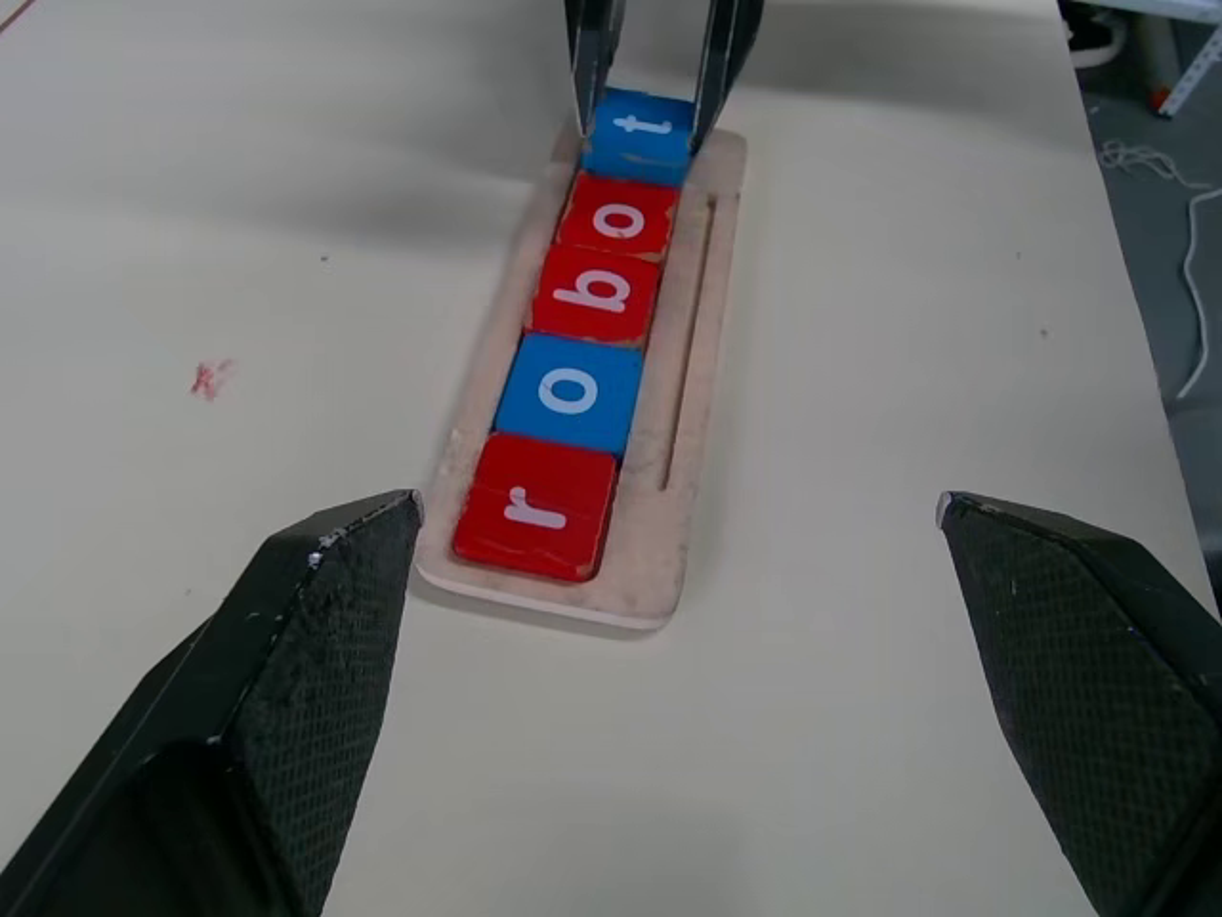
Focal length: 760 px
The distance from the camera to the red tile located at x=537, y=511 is 165 millimeters.
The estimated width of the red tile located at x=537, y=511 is 31 millimeters.
